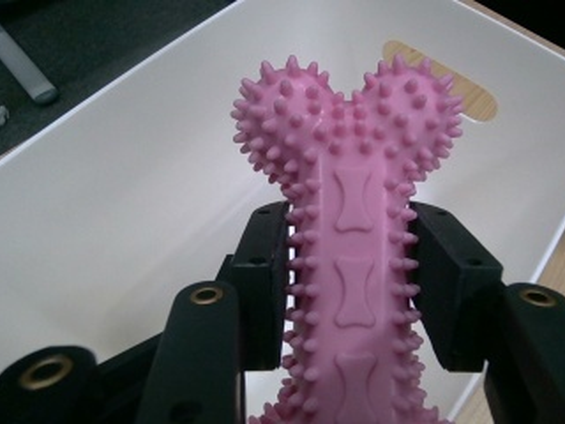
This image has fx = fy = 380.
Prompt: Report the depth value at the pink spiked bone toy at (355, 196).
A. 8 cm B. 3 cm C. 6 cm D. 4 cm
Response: A

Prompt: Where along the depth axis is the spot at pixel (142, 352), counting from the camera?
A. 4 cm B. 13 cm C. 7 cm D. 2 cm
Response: C

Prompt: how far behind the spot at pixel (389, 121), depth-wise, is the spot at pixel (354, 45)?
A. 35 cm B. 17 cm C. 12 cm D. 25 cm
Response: B

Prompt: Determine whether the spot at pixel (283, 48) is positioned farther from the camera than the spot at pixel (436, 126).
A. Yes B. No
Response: A

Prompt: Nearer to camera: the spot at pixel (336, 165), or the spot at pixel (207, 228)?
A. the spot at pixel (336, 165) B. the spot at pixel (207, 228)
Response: A

